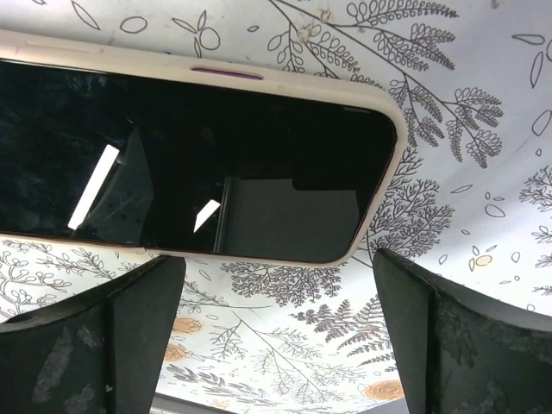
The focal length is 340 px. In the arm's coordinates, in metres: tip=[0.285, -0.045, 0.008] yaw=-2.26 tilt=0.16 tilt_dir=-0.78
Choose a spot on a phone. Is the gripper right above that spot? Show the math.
Phone: at (191, 165)
Where the gripper would land: (275, 254)
Error right in the picture: about -0.025 m
Error up in the picture: about 0.054 m
Picture right, in the arm's axes = (cos(yaw), sin(yaw)) = (cos(-2.26), sin(-2.26)) = (-0.636, -0.772)
Picture up, in the arm's axes = (-sin(yaw), cos(yaw)) = (0.772, -0.636)
Move = error right * picture right + error up * picture up = -0.025 * (-0.636, -0.772) + 0.054 * (0.772, -0.636) = (0.058, -0.015) m
Goal = tip + move = (0.285, -0.045) + (0.058, -0.015) = (0.343, -0.060) m
Distance to move = sqrt(0.058^2 + (-0.015)^2) = 0.060 m
Lined up (within 0.02 m)? 0.060 >= 0.02, so no
